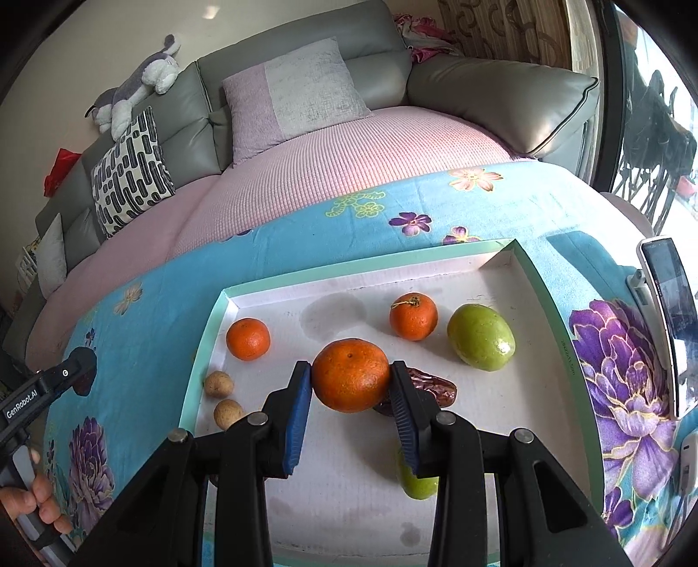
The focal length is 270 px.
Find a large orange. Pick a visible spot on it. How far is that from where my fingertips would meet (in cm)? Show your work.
Where the fingertips would meet: pixel (349, 373), depth: about 12.9 cm
Large orange: pixel (350, 374), depth: about 10.6 cm
Ahead = object depth - fingertip depth = 10.6 - 12.9 = -2.3 cm
Right of the fingertips: about 0.0 cm
Down from the fingertips: about -0.6 cm
Straight-line distance = sqrt(ahead^2 + right^2 + down^2) = sqrt((-2.3)^2 + 0.0^2 + (-0.6)^2) = 2.4 cm
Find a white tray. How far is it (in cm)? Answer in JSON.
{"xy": [343, 508], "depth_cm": 13.5}
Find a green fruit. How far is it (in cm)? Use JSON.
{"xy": [480, 337], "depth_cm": 15.1}
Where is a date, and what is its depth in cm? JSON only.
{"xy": [444, 391], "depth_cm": 14.9}
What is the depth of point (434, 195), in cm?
30.9
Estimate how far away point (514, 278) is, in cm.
20.5
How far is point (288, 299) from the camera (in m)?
0.260
